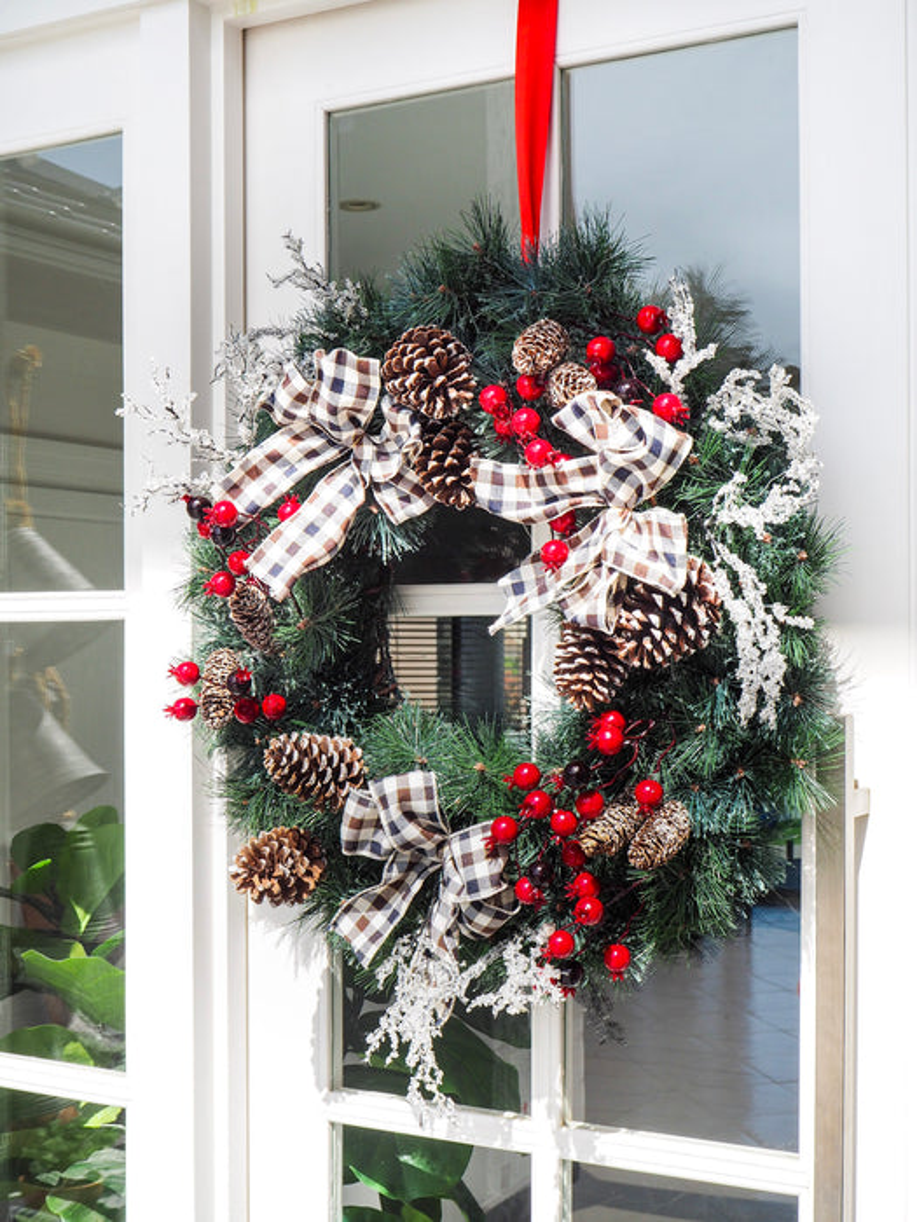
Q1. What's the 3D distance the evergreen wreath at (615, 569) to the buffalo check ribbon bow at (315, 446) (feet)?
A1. around 0.9 feet

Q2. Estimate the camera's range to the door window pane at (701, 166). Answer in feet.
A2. around 4.8 feet

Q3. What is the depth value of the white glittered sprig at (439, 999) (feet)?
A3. around 4.7 feet

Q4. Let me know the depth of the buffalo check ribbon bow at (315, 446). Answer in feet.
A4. around 4.8 feet

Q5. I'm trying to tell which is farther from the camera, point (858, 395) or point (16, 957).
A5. point (16, 957)

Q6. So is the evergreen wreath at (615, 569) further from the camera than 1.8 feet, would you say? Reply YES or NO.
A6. YES

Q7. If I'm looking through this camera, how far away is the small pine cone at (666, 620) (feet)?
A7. around 4.3 feet

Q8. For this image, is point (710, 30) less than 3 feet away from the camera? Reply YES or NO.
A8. NO

